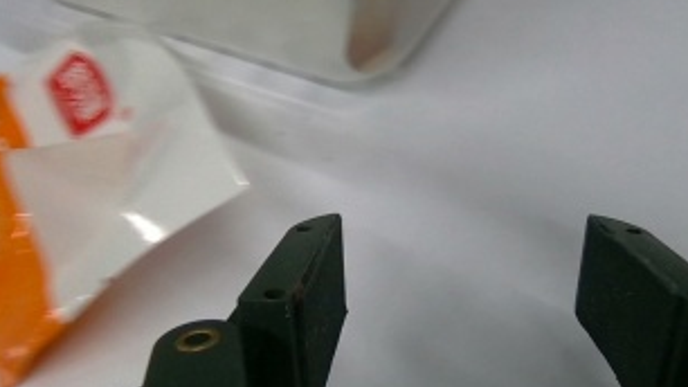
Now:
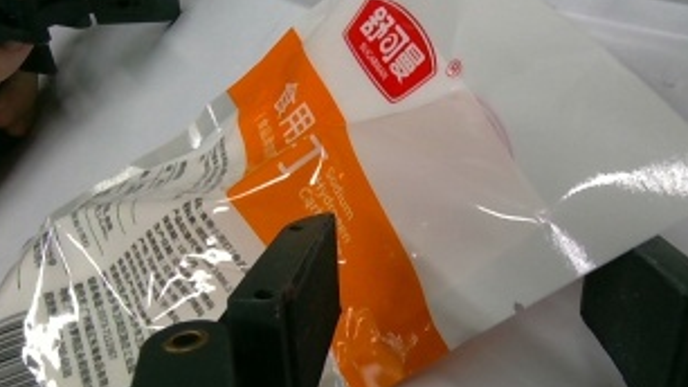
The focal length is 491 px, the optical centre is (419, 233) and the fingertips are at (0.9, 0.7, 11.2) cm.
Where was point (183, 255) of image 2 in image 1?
out of view
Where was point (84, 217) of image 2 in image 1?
out of view
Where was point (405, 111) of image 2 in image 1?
[73, 144]
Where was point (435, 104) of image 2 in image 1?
[99, 140]
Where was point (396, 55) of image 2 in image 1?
[84, 100]
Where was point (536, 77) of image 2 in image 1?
[165, 120]
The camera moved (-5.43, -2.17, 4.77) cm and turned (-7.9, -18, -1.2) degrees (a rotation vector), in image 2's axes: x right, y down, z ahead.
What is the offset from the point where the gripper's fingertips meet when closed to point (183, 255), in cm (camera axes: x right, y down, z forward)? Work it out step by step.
In image 1: out of view, so can't triangulate
Depth ≈ 13.3 cm
Right of the camera = (x − centre x) × depth / focal length = (183 − 419) × 13.3 / 491 = -6.4 cm
Down from the camera = (y − centre y) × depth / focal length = (255 − 233) × 13.3 / 491 = 0.6 cm
From the fingertips = (right, down, depth) − fingertips = (-6.4, 0.6, 13.3) − (0.9, 0.7, 11.2) = (-7.3, -0.1, 2.1) cm
Would closing now pinch that exact spot? no
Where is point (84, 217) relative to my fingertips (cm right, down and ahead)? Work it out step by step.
In image 1: out of view, so can't triangulate
Depth ≈ 14.7 cm
Right of the camera ≈ -10.2 cm
Down from the camera ≈ -0.5 cm
From the fingertips = (right, down, depth) − fingertips = (-10.2, -0.5, 14.7) − (0.9, 0.7, 11.2) = (-11.1, -1.2, 3.5) cm
Would closing now pinch that exact spot? no
